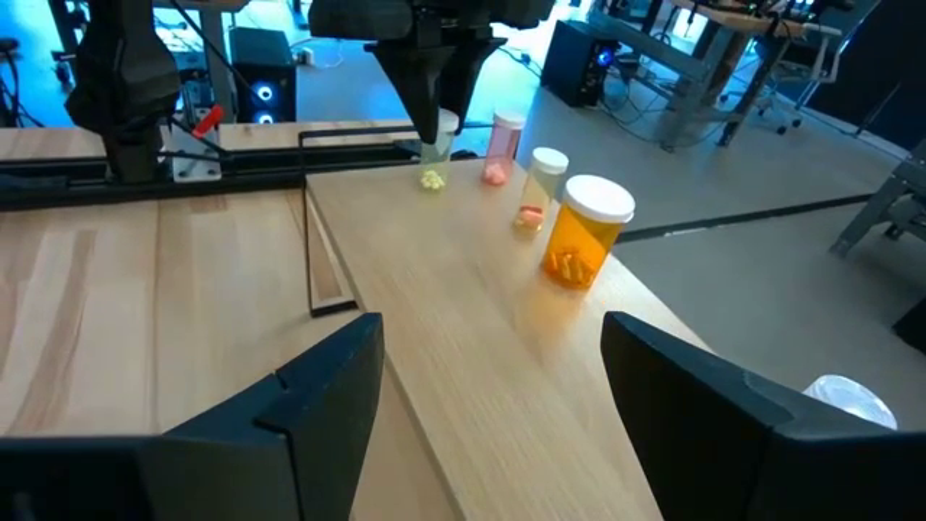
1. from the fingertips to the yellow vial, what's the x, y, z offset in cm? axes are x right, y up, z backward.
-3.2, 8.2, -27.4
